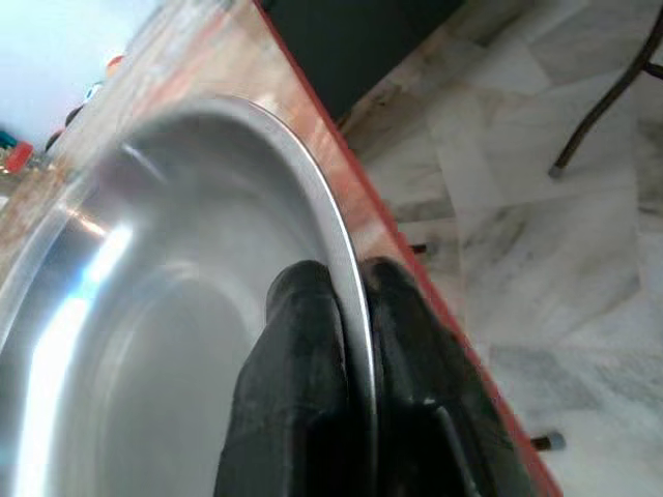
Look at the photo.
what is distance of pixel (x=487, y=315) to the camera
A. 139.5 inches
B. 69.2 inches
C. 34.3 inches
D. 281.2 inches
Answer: C.
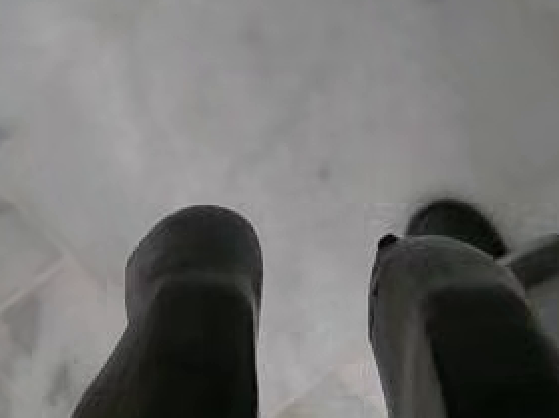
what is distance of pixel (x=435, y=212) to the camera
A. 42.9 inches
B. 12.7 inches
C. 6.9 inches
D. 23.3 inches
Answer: D.
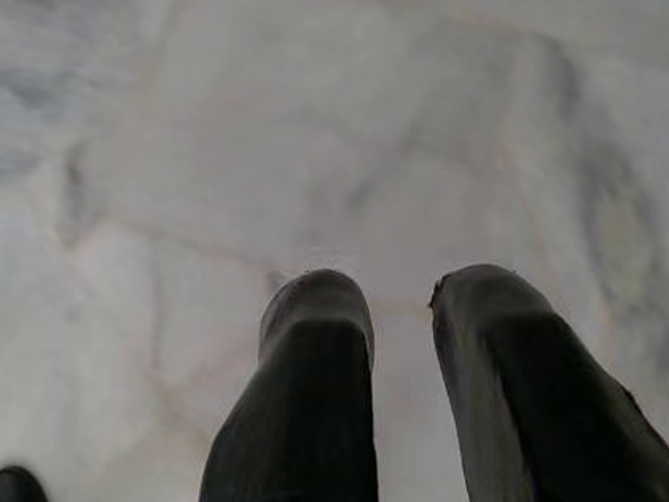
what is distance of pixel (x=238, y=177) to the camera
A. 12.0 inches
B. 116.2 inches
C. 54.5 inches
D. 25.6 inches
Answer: D.
